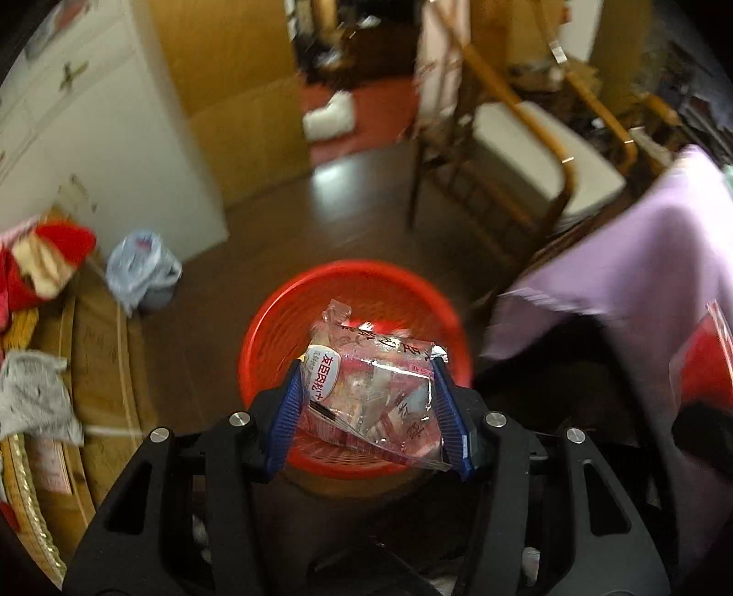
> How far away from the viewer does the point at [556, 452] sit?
62 millimetres
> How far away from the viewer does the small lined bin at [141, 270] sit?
734 millimetres
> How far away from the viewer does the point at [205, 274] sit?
967 millimetres
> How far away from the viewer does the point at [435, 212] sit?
1109 millimetres
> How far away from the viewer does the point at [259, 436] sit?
72 millimetres
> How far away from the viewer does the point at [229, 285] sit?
939 millimetres
